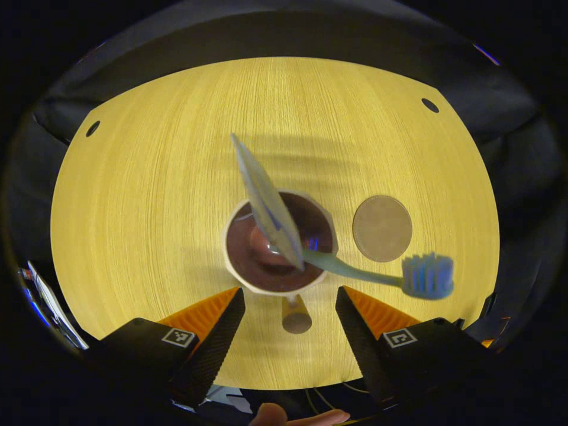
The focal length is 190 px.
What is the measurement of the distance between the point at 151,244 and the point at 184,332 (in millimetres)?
149

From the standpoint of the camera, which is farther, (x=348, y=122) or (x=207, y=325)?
(x=348, y=122)

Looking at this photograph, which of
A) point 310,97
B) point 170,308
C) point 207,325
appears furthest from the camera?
point 310,97

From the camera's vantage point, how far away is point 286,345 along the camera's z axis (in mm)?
171

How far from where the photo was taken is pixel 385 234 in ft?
0.646

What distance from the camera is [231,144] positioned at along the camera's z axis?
202mm

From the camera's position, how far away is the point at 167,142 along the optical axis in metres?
0.199

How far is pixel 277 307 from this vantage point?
0.587 ft

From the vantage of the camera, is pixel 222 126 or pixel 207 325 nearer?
pixel 207 325

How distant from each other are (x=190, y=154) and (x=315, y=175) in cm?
15.0

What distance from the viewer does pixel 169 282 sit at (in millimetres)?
171

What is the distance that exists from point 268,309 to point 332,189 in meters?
0.165

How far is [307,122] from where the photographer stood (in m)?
0.217

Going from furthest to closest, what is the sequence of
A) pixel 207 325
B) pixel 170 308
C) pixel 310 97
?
pixel 310 97 → pixel 170 308 → pixel 207 325

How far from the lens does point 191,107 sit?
8.32 inches

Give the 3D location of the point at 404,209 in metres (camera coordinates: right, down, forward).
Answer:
(0.152, -0.007, 0.204)

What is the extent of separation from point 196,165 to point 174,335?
192 millimetres

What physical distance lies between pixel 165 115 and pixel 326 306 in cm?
36.3

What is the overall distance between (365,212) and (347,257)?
6.2cm

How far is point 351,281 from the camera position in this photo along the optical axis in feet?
0.613

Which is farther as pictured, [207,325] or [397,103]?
[397,103]

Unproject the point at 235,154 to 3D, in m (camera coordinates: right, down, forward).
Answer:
(-0.054, -0.074, 0.198)

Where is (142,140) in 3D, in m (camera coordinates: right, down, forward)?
(-0.206, -0.120, 0.198)
